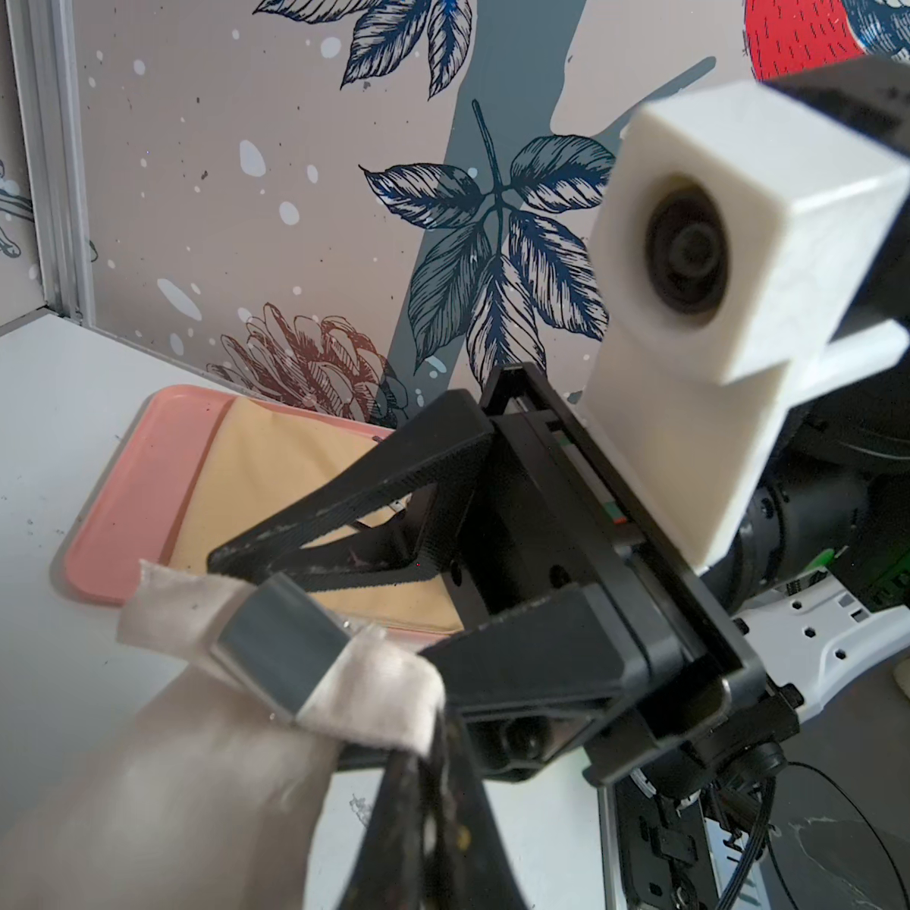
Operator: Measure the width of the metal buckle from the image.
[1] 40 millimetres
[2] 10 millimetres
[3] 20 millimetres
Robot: 3
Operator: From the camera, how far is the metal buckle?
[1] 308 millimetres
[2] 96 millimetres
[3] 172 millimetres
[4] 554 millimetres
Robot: 2
